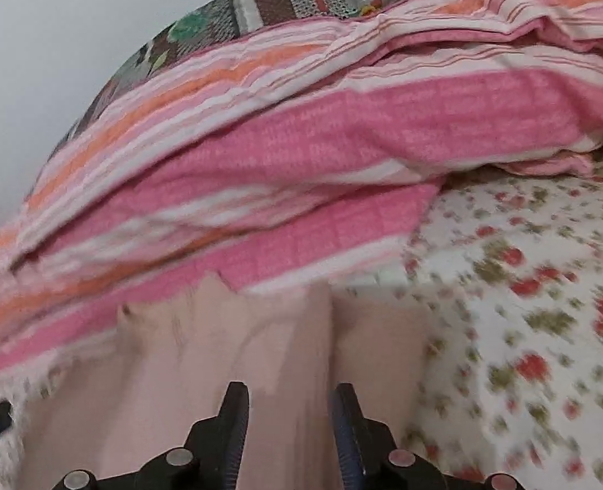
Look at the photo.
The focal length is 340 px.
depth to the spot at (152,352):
0.288 metres
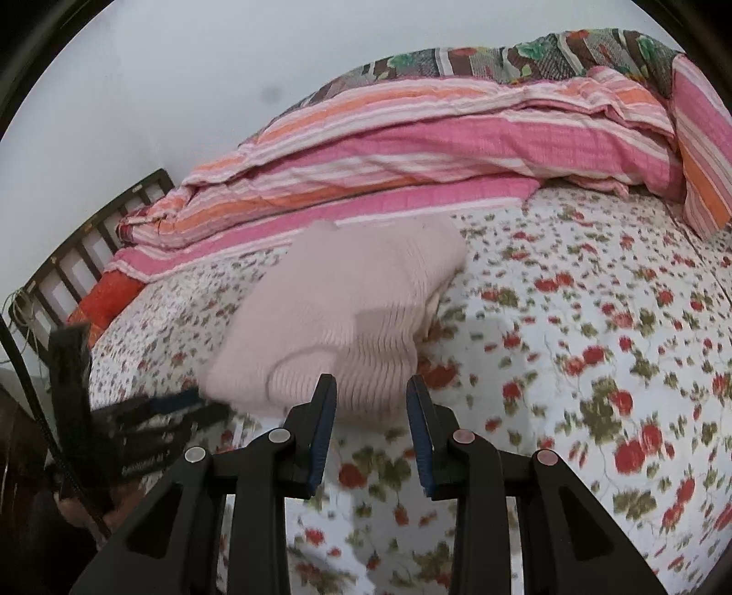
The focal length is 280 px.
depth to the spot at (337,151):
0.429 metres
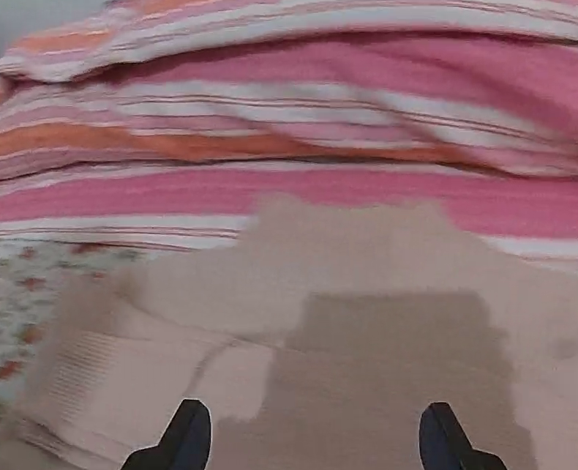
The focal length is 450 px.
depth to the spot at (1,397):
0.265 metres
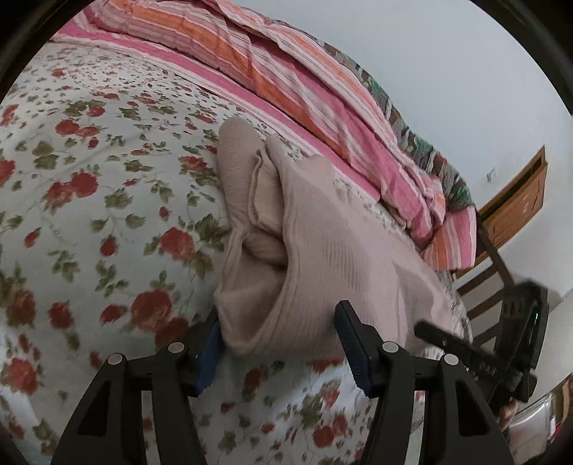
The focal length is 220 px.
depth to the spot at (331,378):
0.136 metres
